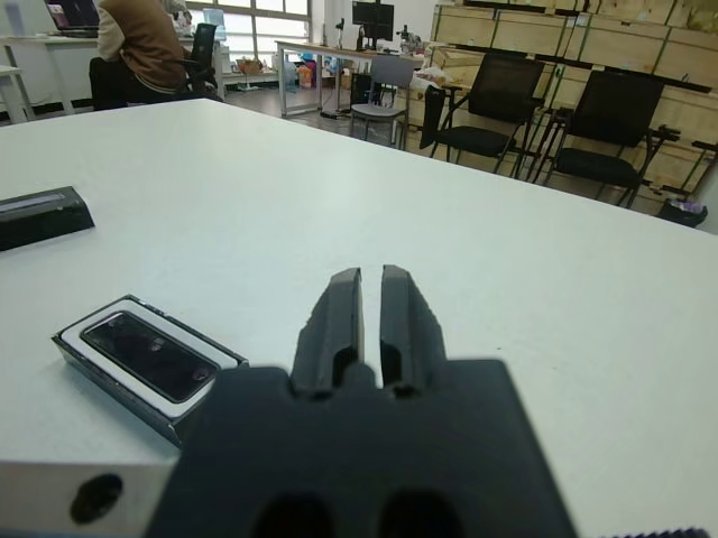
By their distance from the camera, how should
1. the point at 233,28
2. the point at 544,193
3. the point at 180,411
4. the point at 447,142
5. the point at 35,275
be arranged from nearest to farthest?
the point at 180,411, the point at 35,275, the point at 544,193, the point at 447,142, the point at 233,28

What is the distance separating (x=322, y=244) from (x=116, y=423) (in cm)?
22.4

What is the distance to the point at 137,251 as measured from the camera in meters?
0.301

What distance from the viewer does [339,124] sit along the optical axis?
359.3cm

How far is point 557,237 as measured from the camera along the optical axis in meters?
0.411

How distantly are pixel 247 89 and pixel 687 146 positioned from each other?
479.4 centimetres

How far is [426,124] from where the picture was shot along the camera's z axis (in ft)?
7.776

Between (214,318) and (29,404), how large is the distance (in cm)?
10.7

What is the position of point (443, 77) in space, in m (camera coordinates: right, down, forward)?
(0.576, -1.651, 2.609)

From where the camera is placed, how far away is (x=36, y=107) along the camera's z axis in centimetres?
293.6

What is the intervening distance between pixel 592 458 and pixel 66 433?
282 mm

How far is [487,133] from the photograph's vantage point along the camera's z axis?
233.6cm

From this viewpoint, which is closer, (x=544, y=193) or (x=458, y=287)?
(x=458, y=287)

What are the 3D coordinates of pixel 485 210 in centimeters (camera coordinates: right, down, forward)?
(15.9, -10.7, 46.0)

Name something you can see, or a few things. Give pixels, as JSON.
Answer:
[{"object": "seated person", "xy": [137, 42]}]

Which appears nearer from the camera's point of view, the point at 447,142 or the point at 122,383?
the point at 122,383

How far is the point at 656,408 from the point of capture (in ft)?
0.714

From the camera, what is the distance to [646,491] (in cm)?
17.2
